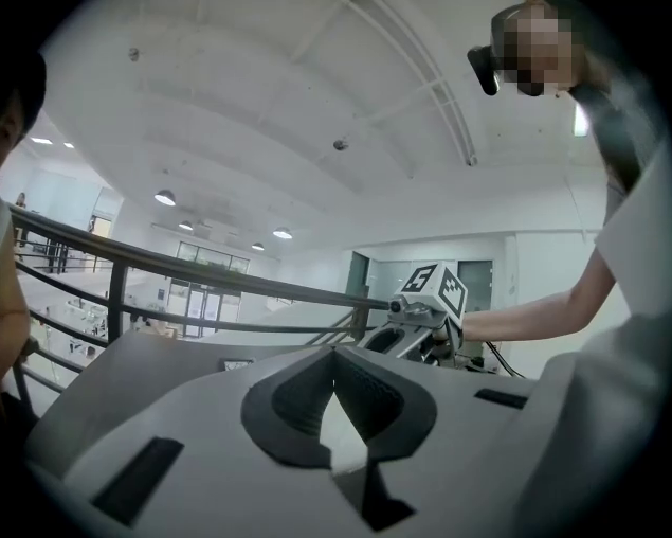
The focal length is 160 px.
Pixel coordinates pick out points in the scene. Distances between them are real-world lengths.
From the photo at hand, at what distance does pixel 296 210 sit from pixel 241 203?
168.0 centimetres

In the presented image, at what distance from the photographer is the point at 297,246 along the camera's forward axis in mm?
5347

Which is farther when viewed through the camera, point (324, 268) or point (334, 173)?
point (324, 268)

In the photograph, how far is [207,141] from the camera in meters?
2.15

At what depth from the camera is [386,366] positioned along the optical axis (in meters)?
0.07

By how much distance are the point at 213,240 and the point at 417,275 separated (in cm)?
655.1

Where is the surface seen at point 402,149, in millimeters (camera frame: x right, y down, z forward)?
(1152, -2046, 2268)

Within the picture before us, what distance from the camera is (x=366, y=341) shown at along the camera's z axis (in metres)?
0.23

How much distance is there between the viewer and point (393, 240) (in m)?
2.80

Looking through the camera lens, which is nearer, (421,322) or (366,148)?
(421,322)

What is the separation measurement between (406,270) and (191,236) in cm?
725.8

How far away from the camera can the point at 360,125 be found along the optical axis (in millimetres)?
1974

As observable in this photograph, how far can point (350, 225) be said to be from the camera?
3.71 meters

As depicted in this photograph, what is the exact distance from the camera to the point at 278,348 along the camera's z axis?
60.2cm

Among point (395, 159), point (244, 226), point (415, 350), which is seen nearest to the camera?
point (415, 350)

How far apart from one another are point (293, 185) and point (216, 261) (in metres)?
4.14

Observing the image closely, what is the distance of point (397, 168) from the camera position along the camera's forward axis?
8.955 feet

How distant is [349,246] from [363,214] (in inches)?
30.89

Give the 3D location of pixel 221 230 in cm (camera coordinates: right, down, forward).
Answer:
(-403.8, -137.6, 486.2)

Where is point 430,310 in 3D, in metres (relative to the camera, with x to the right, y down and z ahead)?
(0.127, 0.056, 0.195)

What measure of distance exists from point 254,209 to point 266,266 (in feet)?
7.93

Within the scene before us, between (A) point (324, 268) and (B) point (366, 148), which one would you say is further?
(A) point (324, 268)

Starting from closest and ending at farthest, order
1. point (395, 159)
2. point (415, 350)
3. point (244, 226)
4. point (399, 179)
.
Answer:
point (415, 350) < point (395, 159) < point (399, 179) < point (244, 226)
